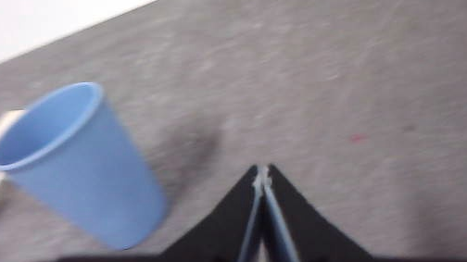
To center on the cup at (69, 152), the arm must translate left.
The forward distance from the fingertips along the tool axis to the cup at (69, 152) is 10.6 cm.
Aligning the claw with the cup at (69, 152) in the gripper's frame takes 11.5 cm left and 5.0 cm down.
